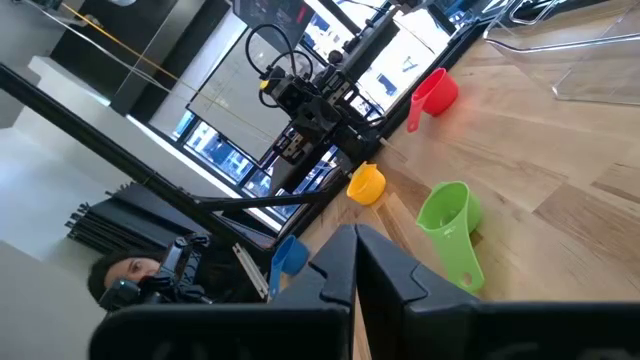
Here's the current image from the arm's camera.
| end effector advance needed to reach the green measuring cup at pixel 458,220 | 7.5 inches. |
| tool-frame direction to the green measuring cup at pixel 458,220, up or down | Down. |
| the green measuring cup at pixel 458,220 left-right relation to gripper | Right. |
